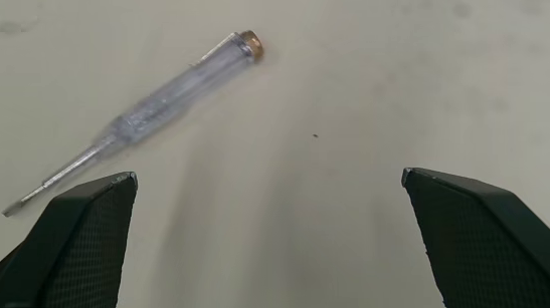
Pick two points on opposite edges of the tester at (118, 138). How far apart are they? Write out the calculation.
Real span ≈ 13.5 cm
Edges: (15, 213), (257, 38)
Apparent span = √((257 - 15)² + (213 - 38)²) = 299 px
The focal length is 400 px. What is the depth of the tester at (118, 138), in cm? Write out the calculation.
Distance from the camera = focal length × real span / apparent span = 400 × 13.5 / 299 = 18.1 cm
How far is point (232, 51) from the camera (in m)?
0.18
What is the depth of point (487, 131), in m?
0.15
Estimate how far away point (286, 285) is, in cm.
13.8
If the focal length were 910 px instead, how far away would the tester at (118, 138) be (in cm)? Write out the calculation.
Distance from the camera = focal length × real span / apparent span = 910 × 13.5 / 299 = 41.1 cm
